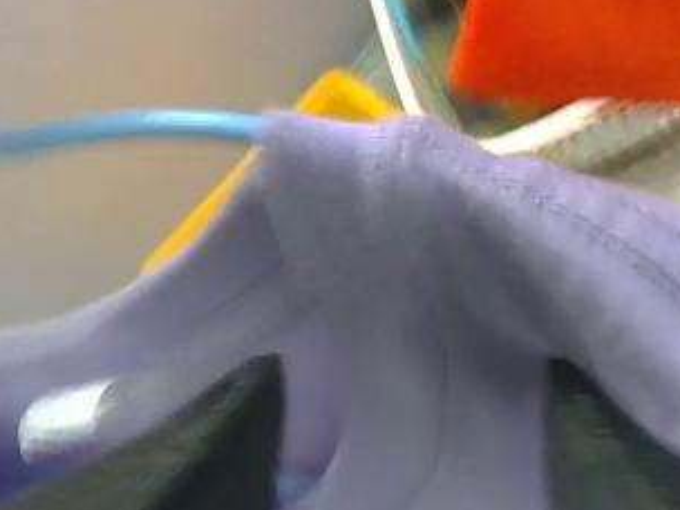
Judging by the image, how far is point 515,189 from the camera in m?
0.13

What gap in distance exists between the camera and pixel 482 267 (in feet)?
0.44

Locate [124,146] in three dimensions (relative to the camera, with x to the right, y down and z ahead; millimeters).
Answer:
(-185, -94, 788)

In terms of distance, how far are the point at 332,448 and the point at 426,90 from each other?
1.694ft

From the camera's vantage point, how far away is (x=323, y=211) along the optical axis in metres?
0.14

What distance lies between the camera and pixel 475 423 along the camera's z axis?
0.15 meters

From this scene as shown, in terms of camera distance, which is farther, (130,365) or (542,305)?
(130,365)

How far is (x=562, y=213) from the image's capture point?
132 mm

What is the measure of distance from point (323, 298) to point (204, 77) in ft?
2.27

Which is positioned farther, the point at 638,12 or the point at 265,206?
the point at 638,12

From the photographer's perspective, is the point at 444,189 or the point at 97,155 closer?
the point at 444,189

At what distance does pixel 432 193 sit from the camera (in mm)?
132

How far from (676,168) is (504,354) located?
0.49 metres

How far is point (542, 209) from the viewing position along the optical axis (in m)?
0.13

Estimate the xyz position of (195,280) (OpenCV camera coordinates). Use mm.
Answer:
(-24, 4, 152)

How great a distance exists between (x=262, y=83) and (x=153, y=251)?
18.7 cm

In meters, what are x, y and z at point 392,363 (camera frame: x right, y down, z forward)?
(0.009, 0.018, 0.150)

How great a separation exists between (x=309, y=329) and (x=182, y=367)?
0.03 m

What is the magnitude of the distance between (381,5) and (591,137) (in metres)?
0.23

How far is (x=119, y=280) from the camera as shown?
0.83 m

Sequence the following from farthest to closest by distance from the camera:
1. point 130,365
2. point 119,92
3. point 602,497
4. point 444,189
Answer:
1. point 119,92
2. point 130,365
3. point 444,189
4. point 602,497

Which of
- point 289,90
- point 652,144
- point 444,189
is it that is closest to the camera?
point 444,189

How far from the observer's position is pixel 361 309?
14.5 cm
